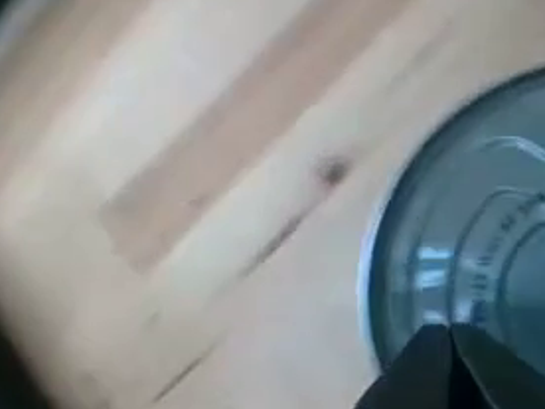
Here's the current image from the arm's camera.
Q1. Along the viewing direction, how far away is point (474, 36), in cm?
A1. 14.4

Q2. Does point (72, 186) or point (324, 180) sit farther from the camera?
A2. point (72, 186)

Q3. Tell me how far it is between point (72, 186) and point (530, 398). In cm, please.
A3. 16.4

Q4. Find the distance between point (530, 398) and the camera. In cm, please.
A4. 7.1

Q5. Say the depth of point (196, 261). In cm, please.
A5. 18.3

Q6. camera to point (480, 184) distance pls
In cm, please.
A6. 11.3

Q7. What's the depth to point (510, 388), in cm?
A7. 7.4

